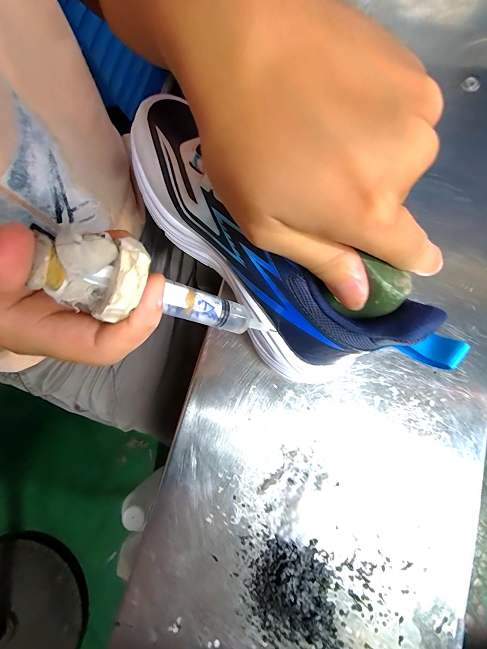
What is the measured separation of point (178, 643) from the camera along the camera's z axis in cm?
20.9

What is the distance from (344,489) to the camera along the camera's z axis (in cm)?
22.4

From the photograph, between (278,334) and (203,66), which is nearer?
(203,66)

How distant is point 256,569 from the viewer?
0.709 feet

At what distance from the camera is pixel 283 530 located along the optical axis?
0.22 metres

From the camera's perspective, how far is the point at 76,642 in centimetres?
81.4

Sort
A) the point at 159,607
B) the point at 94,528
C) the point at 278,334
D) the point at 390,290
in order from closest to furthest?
the point at 390,290
the point at 278,334
the point at 159,607
the point at 94,528

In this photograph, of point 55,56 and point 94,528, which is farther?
point 94,528

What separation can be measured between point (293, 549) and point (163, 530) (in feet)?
0.32

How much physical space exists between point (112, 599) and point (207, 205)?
1138 mm

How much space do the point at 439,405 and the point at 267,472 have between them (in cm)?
14.6

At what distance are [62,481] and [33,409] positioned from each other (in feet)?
1.13

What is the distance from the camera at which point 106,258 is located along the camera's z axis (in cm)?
11.6

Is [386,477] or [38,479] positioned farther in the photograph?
[38,479]

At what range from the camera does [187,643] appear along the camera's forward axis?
8.23 inches

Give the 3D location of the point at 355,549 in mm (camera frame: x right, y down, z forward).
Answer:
(83, 166, 217)

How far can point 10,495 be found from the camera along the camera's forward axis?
964 mm

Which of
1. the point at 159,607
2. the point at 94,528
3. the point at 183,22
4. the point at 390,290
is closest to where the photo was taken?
the point at 183,22

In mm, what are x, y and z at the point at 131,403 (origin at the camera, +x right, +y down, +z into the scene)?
(-155, 110, 407)

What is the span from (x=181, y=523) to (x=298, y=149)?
25.4 cm

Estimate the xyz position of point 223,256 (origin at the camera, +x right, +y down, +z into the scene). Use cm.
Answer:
(-1.3, -4.4, 19.1)

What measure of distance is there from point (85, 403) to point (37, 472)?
0.88 m

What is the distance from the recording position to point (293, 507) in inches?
8.37
